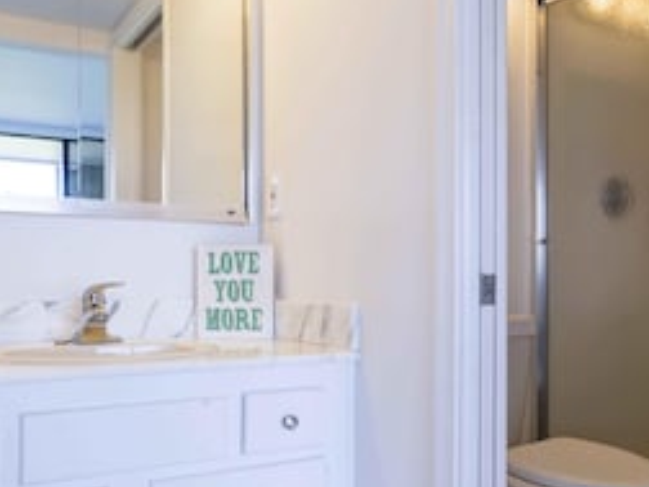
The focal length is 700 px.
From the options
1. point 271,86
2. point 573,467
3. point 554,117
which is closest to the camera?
point 573,467

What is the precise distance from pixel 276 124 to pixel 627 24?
1.22 m

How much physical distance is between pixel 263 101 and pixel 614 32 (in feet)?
3.91

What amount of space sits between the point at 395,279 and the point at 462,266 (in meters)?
0.22

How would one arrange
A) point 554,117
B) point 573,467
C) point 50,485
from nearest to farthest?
1. point 50,485
2. point 573,467
3. point 554,117

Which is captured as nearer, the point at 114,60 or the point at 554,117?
the point at 114,60

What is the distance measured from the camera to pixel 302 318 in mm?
1772

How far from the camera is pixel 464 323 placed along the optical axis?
4.19 feet

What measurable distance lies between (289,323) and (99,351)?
47 cm

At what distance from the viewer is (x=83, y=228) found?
182cm

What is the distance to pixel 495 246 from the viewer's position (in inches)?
51.8

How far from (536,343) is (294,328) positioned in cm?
97

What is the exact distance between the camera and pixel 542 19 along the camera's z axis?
8.04 feet

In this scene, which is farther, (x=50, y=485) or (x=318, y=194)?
(x=318, y=194)

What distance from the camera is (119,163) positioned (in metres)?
1.86

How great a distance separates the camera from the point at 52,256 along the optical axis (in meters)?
1.78

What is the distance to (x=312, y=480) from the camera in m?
1.54

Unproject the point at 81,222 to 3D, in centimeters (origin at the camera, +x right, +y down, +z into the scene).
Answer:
(-60, -5, 182)

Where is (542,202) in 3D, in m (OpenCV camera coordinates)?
(0.77, -0.14, 2.40)

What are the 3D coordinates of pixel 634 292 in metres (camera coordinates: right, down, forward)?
(1.03, 0.16, 2.23)

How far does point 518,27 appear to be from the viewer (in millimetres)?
2457

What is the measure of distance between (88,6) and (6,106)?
1.09 feet

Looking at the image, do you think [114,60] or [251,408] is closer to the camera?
[251,408]
